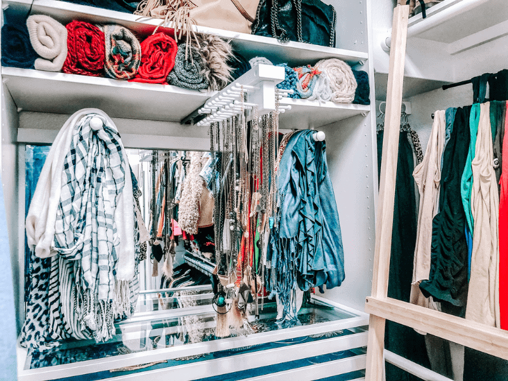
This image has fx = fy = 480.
How long is the black hanging garment at pixel (450, 222) at its longest point? (Unit: m) Answer: 0.55
Give the true size of the hanging clothing at pixel (484, 230) along its longest axis. (Unit: m) Answer: 0.59
From the camera, how far is the blue ruffled garment at pixel (305, 223)? (Unit: m) Answer: 1.49
Given the black hanging garment at pixel (450, 222) and the rolled white knit blanket at pixel (47, 42), return the one closer to the camera. Answer: rolled white knit blanket
